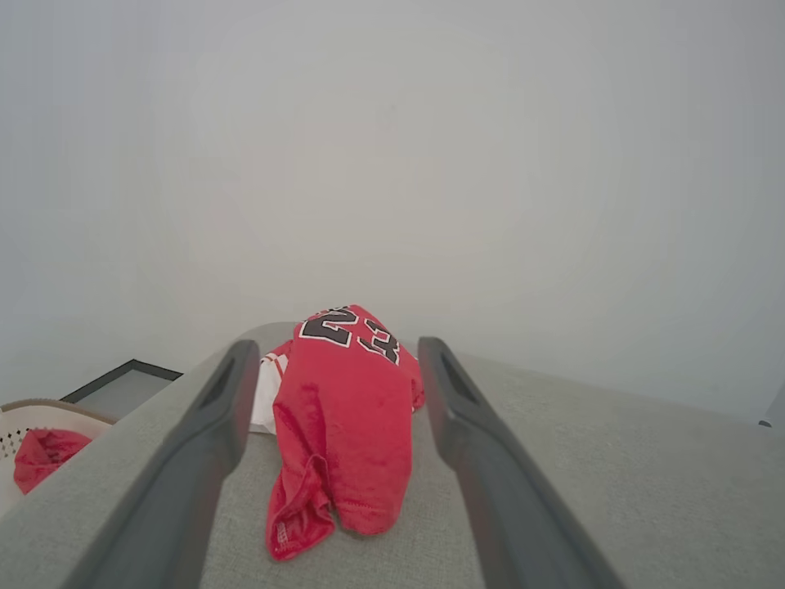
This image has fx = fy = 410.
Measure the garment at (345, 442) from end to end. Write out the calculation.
Real size ~ 18.0 cm
Edges: (342, 525), (352, 305)
Apparent size = sqrt((352 - 342)**2 + (525 - 305)**2) = 220 px
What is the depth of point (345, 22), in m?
0.662
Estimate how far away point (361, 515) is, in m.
0.262
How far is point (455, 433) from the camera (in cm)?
7.9
